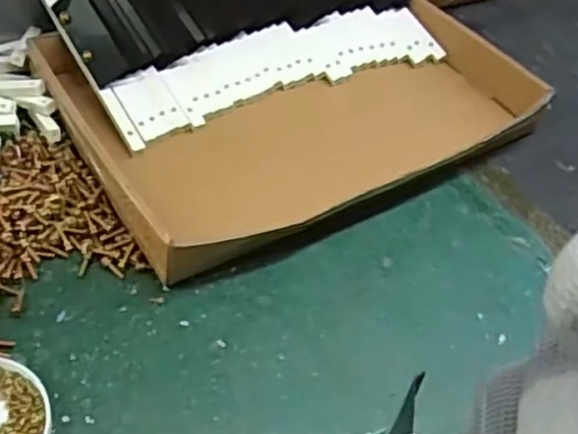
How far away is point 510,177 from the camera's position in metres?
0.64

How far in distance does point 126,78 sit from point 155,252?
0.21 metres

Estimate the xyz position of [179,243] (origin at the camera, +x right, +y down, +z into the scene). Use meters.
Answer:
(-0.080, 0.019, 0.482)

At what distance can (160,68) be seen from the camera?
25.54 inches

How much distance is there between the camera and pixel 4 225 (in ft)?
1.70

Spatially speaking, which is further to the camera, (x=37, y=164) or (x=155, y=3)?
(x=155, y=3)

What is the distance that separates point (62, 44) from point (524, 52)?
1.669 ft

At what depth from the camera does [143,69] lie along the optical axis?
0.64 m

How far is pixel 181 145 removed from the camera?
2.000 feet

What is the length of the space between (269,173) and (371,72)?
0.613 feet

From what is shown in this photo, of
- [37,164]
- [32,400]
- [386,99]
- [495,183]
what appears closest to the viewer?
[32,400]

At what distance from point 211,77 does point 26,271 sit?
0.27 meters

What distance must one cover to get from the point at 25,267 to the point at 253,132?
0.25m

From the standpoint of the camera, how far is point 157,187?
553mm

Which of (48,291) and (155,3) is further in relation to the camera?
(155,3)

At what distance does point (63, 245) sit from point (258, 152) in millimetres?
201

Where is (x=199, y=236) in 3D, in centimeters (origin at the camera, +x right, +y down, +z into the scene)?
(-6.8, 1.4, 49.8)

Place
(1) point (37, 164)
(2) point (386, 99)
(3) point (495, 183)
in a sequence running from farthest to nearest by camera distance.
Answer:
(2) point (386, 99), (3) point (495, 183), (1) point (37, 164)

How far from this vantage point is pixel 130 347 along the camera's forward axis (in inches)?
18.79

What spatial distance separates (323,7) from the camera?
737 millimetres

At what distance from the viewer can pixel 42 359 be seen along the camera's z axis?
46.3 centimetres

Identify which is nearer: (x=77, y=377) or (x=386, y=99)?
(x=77, y=377)

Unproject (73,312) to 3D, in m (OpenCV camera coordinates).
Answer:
(-0.162, 0.072, 0.491)
